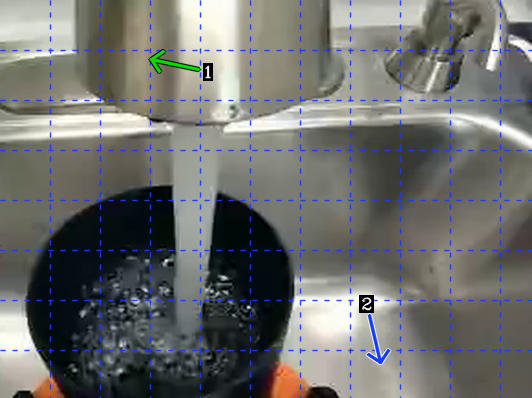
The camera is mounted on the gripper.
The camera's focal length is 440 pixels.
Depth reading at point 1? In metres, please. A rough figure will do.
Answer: 0.08
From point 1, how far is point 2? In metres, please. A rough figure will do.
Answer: 0.43
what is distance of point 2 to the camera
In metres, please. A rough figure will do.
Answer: 0.45
